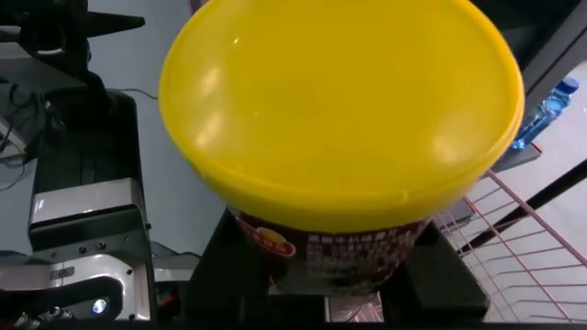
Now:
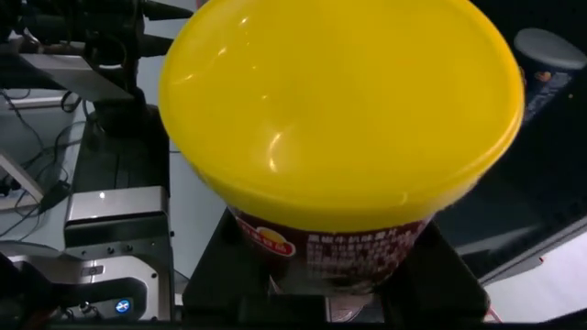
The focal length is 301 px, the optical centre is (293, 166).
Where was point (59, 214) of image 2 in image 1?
hidden
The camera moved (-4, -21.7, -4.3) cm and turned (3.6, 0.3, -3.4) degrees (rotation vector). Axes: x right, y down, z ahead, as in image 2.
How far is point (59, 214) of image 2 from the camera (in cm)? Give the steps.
In image 1: hidden, so can't triangulate
Depth ≈ 135.3 cm
